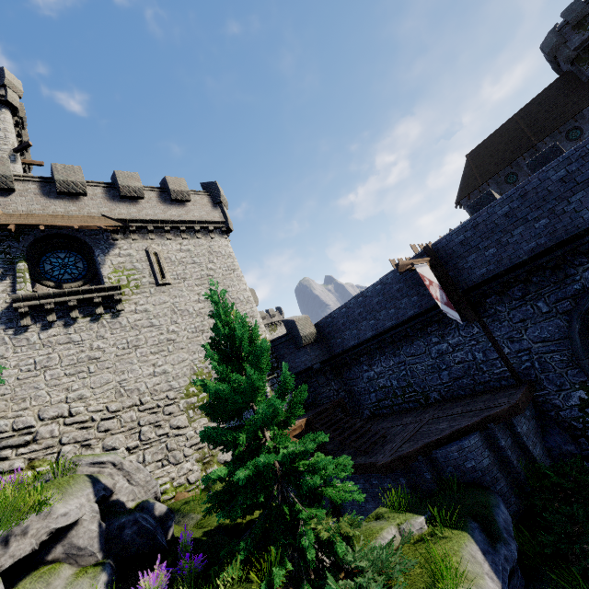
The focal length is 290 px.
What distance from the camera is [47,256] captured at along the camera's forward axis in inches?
605

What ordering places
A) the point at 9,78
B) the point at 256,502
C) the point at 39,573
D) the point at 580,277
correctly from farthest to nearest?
1. the point at 9,78
2. the point at 580,277
3. the point at 256,502
4. the point at 39,573

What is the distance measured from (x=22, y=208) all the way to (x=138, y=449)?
513 inches

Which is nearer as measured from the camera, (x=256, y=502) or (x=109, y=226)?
(x=256, y=502)

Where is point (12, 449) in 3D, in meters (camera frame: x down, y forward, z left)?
(5.54, 10.52, 10.07)

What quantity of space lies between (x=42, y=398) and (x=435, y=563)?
573 inches

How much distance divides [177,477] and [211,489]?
2.22 metres

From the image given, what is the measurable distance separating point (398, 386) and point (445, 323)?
4.78m

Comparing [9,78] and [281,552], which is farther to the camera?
[9,78]

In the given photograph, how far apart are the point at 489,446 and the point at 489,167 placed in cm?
3671

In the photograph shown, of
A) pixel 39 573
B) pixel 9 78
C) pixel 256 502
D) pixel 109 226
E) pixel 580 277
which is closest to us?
pixel 39 573

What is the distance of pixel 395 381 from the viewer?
1705 cm

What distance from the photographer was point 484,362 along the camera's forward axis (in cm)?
1340

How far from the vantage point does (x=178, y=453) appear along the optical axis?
13.2 meters

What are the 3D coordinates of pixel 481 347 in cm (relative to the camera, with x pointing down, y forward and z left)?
(241, 1340, -852)

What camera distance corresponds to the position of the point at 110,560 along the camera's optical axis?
6.87 m

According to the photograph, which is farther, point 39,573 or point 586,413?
point 586,413

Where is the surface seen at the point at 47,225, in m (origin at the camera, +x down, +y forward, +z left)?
(-3.49, 15.00, 12.59)

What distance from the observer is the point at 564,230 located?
1045 cm

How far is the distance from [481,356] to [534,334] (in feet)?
7.44

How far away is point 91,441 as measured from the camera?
1177cm

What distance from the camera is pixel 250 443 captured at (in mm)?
8180

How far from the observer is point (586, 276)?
10547mm
